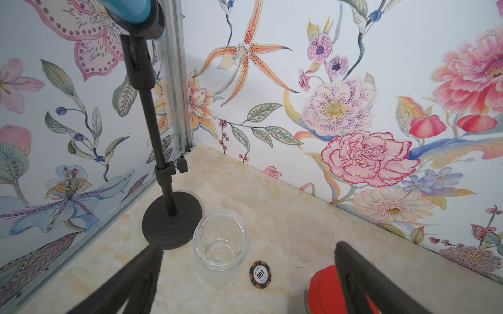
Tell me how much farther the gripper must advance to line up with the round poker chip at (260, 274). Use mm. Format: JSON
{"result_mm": 128}
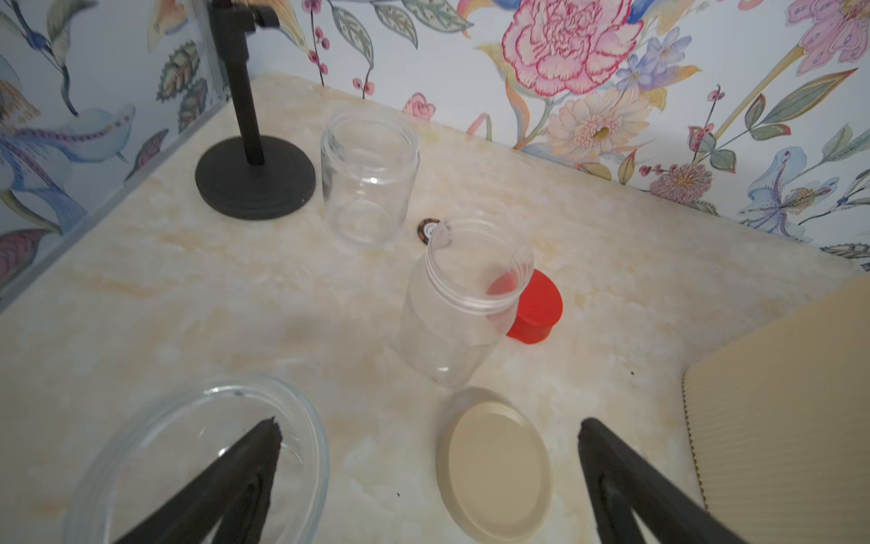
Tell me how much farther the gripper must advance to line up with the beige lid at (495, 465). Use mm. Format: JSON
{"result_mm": 68}
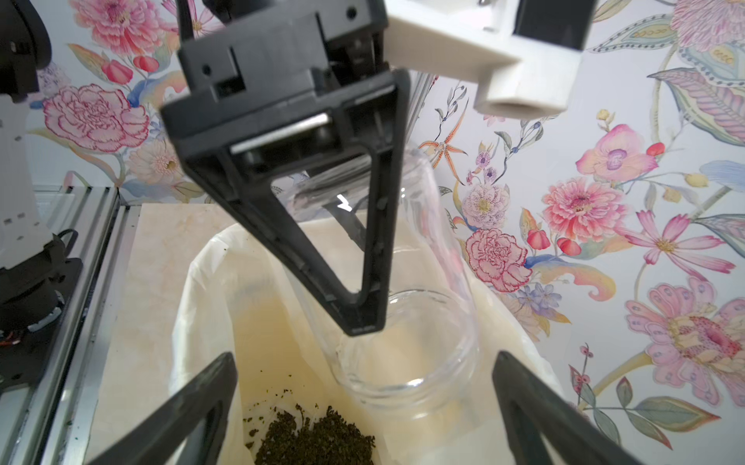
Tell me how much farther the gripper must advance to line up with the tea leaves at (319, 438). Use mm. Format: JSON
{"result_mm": 134}
